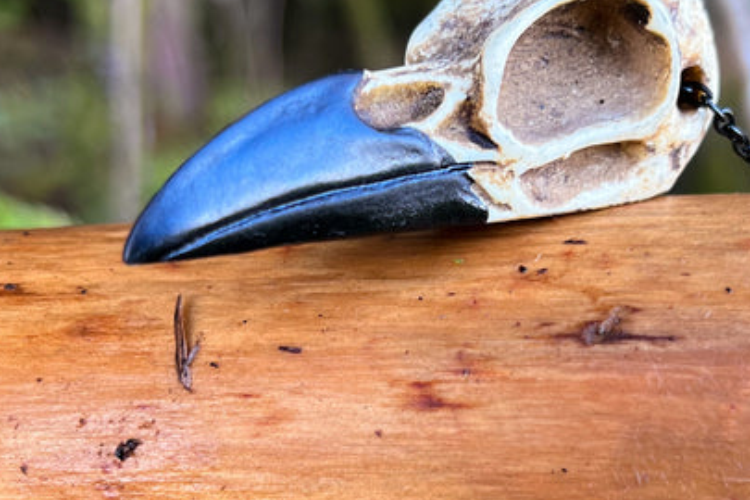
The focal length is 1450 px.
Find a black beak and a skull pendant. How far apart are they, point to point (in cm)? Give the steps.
Black beak: at (302, 180), depth ≈ 14.1 cm
Skull pendant: at (463, 119), depth ≈ 14.9 cm
Difference across the image ≈ 1.7 cm
Depth difference = 14.9 − 14.1 = 0.8 cm
Total distance = √(difference across the image² + depth difference²) = √(1.7² + 0.8²) = 1.9 cm
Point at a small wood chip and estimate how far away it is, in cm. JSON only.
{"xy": [184, 347], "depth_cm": 14.4}
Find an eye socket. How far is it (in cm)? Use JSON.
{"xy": [584, 69], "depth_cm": 16.2}
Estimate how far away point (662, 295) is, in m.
0.144
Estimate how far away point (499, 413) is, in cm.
13.9
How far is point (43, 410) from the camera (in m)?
0.142
